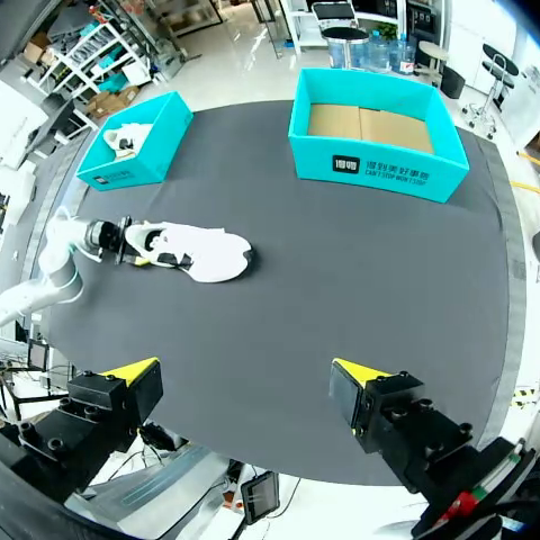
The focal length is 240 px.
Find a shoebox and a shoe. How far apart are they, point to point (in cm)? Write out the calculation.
Shoebox: pixel (372, 129), depth ≈ 47.2 cm
Shoe: pixel (213, 255), depth ≈ 46.8 cm
Difference in the image plane ≈ 52.9 cm
Depth difference = 47.2 − 46.8 = 0.4 cm
Straight-line distance = √(difference in the image plane² + depth difference²) = √(52.9² + 0.4²) = 52.9 cm
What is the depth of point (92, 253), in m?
0.557
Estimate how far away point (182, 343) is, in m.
0.510
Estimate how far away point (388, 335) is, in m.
0.385
